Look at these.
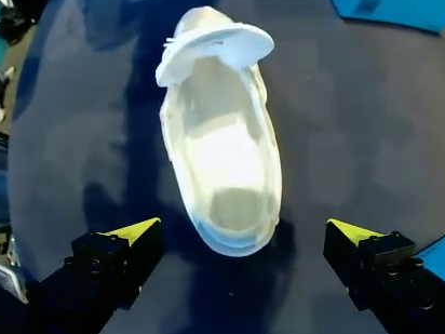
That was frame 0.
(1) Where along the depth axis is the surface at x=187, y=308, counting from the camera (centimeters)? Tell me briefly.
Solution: The surface at x=187, y=308 sits about 25.5 cm away.
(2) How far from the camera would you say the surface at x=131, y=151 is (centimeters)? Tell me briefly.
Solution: Approximately 27.8 cm.
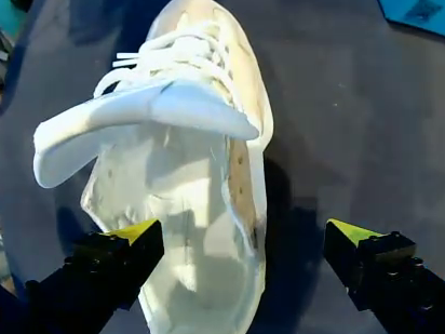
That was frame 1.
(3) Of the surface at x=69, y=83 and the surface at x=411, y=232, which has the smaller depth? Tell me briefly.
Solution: Going with the surface at x=411, y=232.
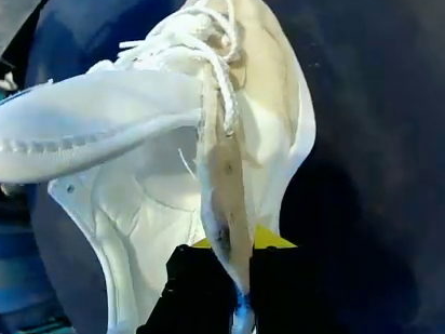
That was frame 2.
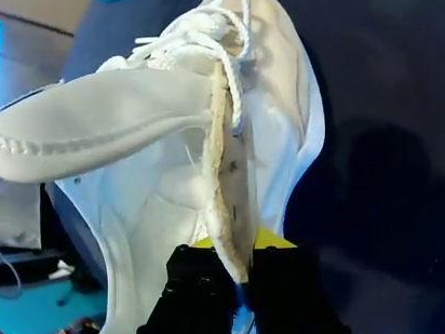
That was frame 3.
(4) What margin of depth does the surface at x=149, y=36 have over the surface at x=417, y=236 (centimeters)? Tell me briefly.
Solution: Something like 17.4 cm.
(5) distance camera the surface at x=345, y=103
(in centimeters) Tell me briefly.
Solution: It's about 17.0 cm away.
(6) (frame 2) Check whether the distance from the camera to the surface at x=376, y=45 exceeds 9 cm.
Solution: yes
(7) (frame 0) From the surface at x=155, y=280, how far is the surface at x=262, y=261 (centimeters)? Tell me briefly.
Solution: 13.8 cm or so.
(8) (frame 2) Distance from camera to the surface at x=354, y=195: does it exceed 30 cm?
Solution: no
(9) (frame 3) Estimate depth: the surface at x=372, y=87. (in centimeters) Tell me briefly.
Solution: It's about 15.5 cm away.
